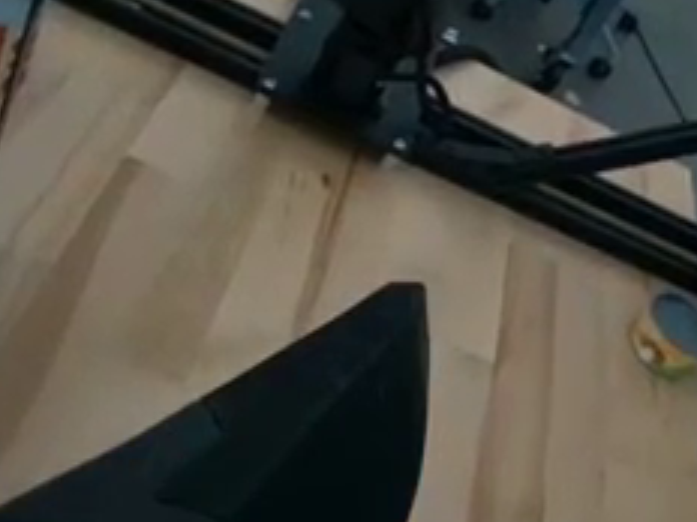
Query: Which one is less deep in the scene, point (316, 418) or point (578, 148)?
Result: Point (316, 418)
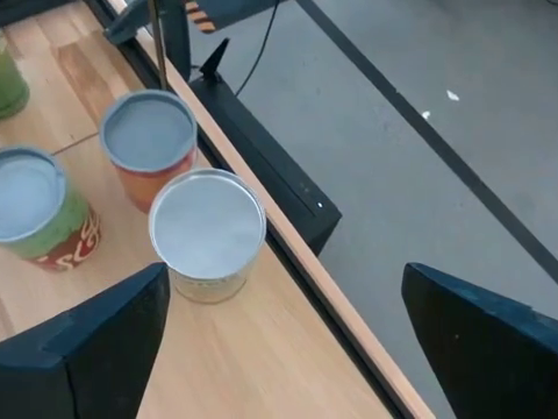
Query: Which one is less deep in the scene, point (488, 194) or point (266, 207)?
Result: Point (266, 207)
